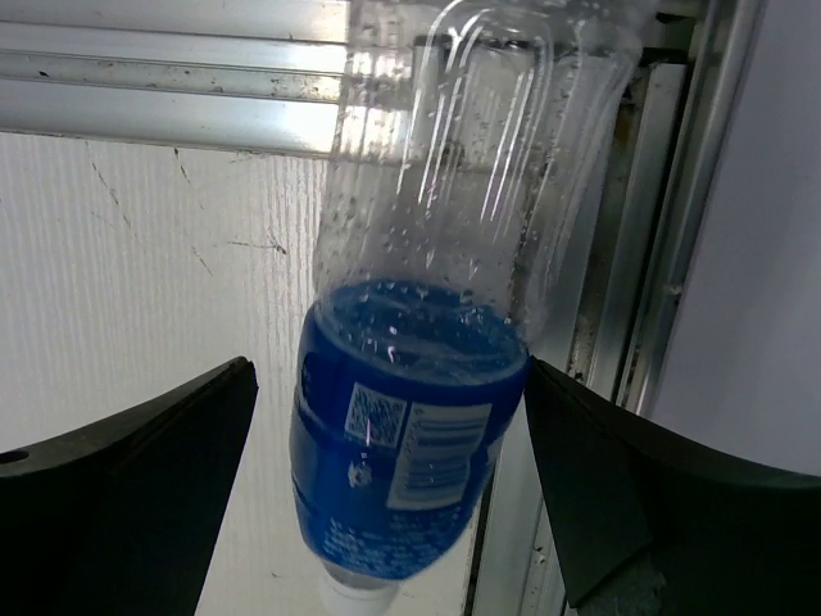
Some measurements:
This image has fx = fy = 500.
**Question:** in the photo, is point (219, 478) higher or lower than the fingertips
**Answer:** lower

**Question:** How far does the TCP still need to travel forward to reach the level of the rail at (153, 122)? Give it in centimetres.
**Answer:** 8.0

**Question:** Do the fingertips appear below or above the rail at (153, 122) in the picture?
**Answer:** below

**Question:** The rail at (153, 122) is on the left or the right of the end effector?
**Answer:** left

